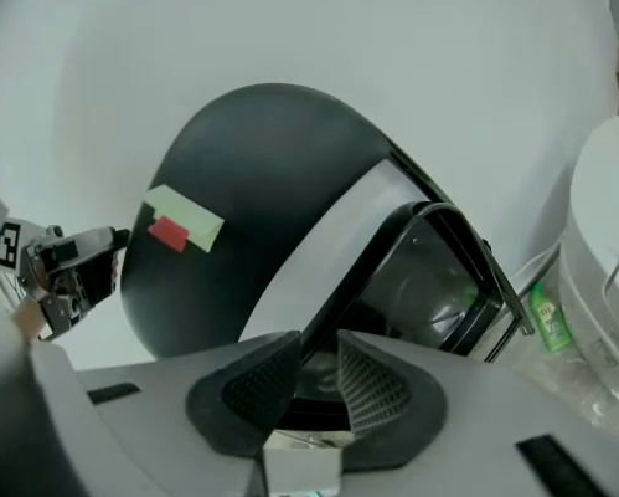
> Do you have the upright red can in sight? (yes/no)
No
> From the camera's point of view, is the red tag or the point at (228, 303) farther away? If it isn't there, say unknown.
The point at (228, 303)
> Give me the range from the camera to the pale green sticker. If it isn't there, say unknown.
About 174 millimeters
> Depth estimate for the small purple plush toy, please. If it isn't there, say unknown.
unknown
